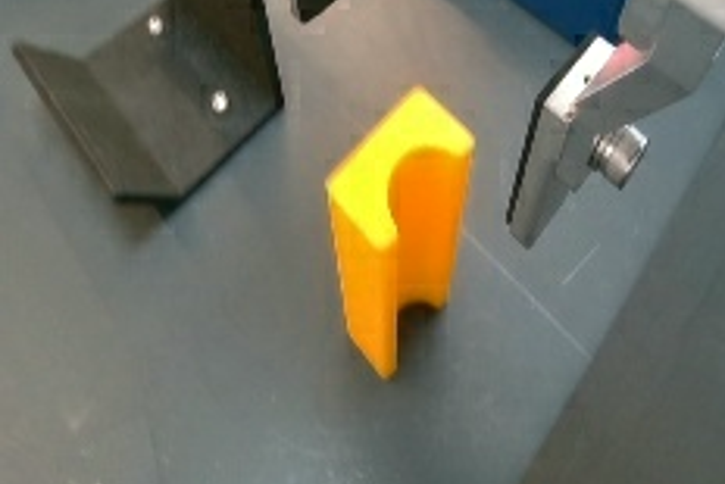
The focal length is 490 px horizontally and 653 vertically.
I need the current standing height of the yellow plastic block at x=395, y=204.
0.100 meters
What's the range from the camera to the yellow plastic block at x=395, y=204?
0.184 meters
